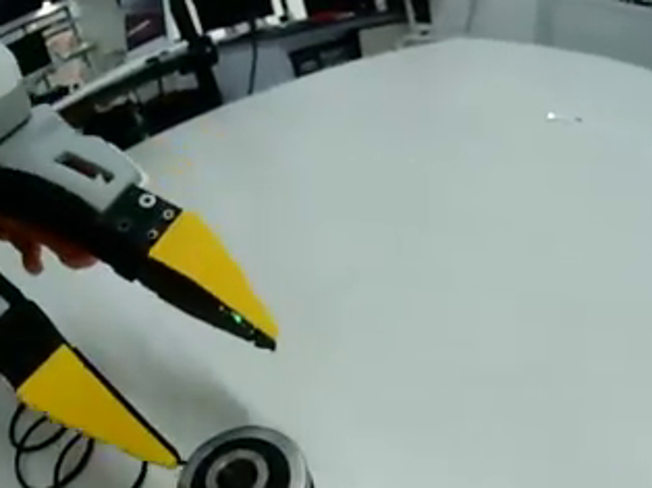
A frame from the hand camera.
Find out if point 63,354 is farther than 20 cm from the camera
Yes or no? no
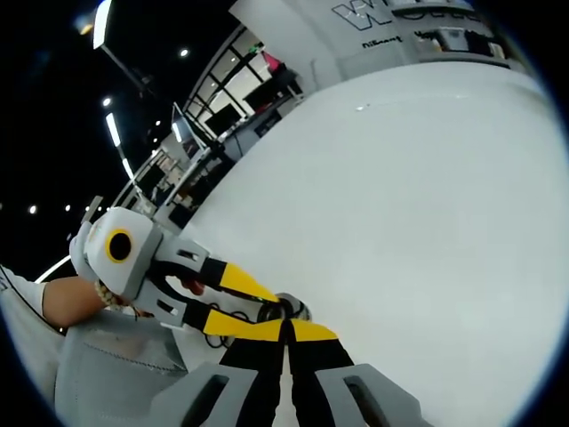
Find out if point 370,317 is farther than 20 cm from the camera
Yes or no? no
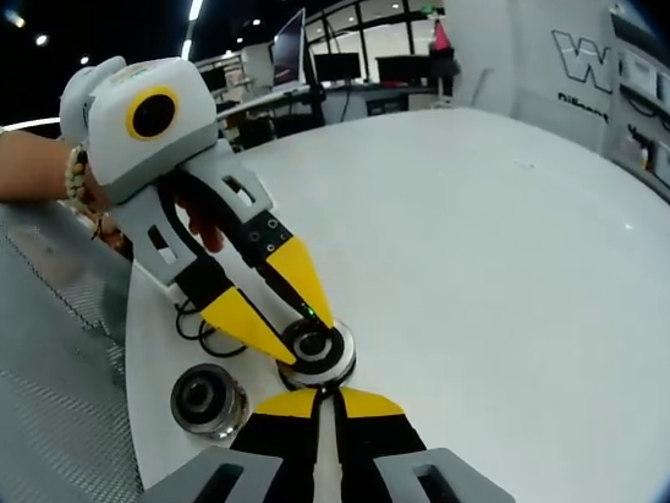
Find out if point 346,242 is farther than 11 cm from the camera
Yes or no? yes
